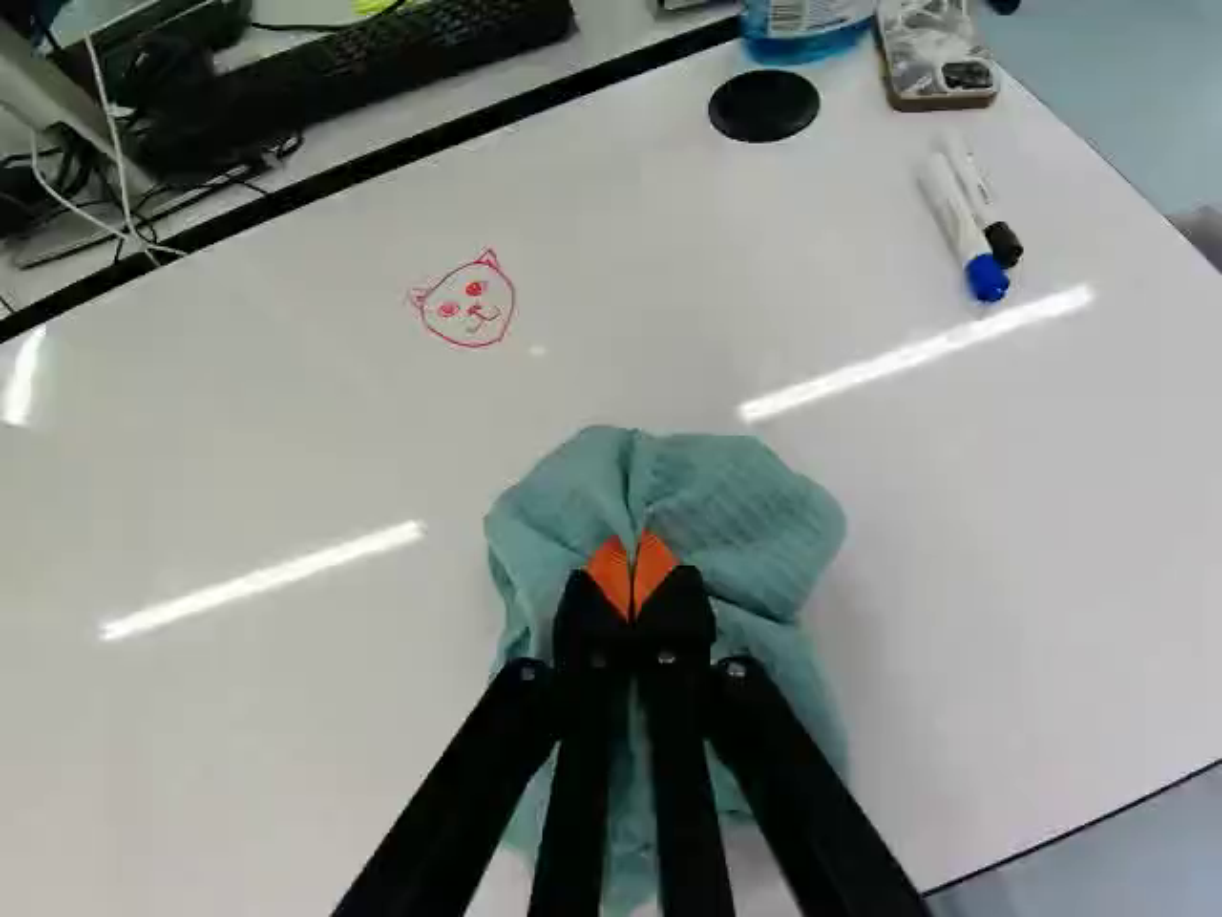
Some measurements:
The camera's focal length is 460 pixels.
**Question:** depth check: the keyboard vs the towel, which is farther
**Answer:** The keyboard.

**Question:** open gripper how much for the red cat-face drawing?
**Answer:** 2.7 in.

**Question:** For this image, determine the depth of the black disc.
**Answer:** 14.7 in.

